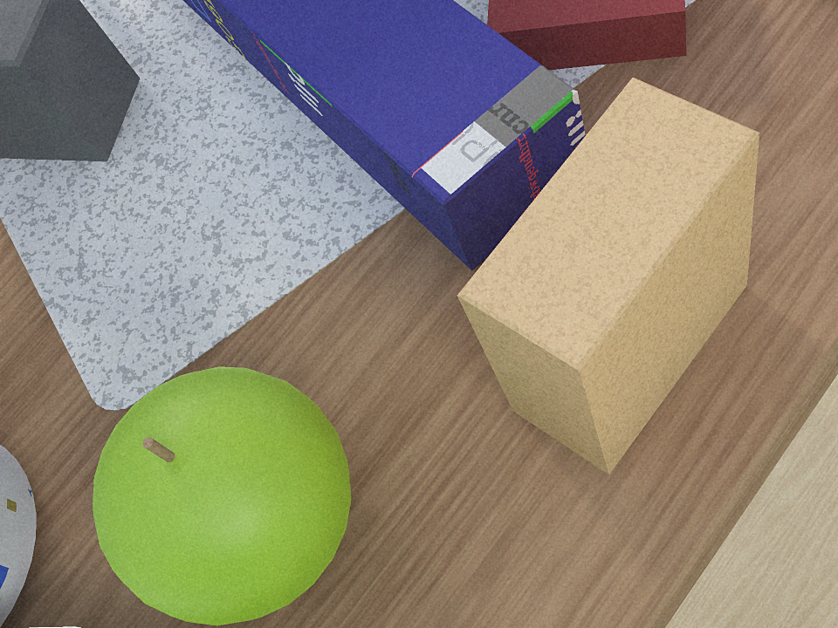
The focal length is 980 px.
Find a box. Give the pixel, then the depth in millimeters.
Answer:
[619,270], 197 millimeters

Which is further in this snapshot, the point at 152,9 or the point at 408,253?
the point at 152,9

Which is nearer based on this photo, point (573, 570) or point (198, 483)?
point (198, 483)

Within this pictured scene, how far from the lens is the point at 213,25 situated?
0.354 meters

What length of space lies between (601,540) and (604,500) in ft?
0.034

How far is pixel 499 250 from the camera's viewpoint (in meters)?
0.206

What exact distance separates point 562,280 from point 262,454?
7.8cm

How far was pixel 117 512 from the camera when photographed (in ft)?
0.724

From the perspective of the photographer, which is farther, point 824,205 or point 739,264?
point 824,205

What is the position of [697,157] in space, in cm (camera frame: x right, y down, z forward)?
(5.8, -3.3, 20.4)

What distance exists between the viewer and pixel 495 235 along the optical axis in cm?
28.2

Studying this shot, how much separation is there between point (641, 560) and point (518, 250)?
0.290 ft

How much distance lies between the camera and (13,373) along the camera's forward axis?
12.38 inches

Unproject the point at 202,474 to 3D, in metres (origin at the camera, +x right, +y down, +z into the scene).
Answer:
(-0.048, 0.036, 0.216)

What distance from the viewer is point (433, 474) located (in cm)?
26.3

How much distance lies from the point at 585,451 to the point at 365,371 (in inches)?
2.77

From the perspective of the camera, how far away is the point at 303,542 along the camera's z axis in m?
0.223

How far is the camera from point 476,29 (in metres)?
0.278
